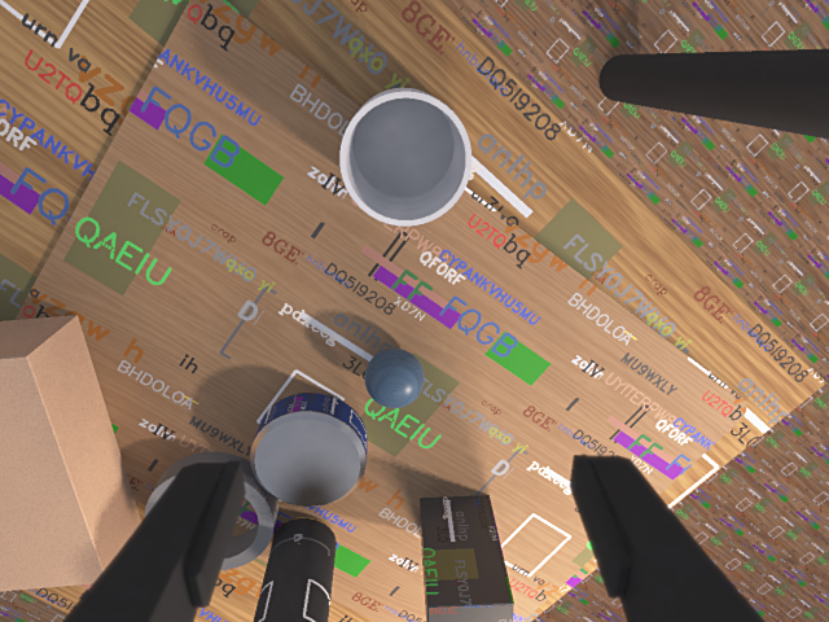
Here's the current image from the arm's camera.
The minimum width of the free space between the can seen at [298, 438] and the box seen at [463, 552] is 6.1 centimetres.
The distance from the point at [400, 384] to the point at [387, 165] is 14.6 centimetres.
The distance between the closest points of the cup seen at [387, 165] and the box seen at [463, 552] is 24.7 centimetres.
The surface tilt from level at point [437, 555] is 90 degrees.
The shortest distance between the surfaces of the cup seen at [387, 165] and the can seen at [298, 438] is 15.4 centimetres.
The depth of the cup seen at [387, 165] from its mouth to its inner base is 6.1 centimetres.
